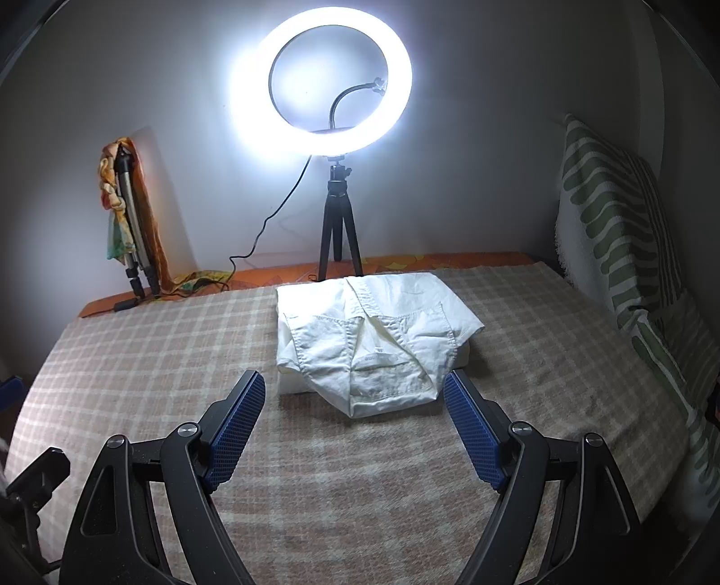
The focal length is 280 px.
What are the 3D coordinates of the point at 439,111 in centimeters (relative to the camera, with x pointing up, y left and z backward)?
(34.8, -15.9, -41.4)

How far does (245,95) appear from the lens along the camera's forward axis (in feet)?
1.12

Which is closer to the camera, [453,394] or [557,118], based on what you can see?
[453,394]

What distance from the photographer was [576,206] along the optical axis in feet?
1.49

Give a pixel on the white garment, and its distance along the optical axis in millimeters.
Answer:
[373, 341], 322 millimeters

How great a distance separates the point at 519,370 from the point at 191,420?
0.41 metres

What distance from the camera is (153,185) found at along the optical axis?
39.0 cm

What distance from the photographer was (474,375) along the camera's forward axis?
309 millimetres

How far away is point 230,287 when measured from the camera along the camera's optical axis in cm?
48.4

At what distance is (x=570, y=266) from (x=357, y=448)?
1.952 ft

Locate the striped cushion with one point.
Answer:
[617, 216]

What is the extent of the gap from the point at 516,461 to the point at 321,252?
0.43 meters

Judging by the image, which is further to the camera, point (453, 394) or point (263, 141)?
point (263, 141)

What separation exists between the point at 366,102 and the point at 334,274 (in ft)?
1.02

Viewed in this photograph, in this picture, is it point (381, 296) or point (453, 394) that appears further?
point (381, 296)

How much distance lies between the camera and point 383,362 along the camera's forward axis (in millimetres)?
298

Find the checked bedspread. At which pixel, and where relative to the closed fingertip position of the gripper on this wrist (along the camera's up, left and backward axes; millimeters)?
(149,360), offset (-58, 313, -197)

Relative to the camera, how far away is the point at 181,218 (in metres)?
0.45

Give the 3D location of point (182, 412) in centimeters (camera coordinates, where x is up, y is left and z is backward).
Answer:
(-13.6, 20.4, -26.2)

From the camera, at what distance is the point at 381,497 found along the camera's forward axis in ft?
0.65
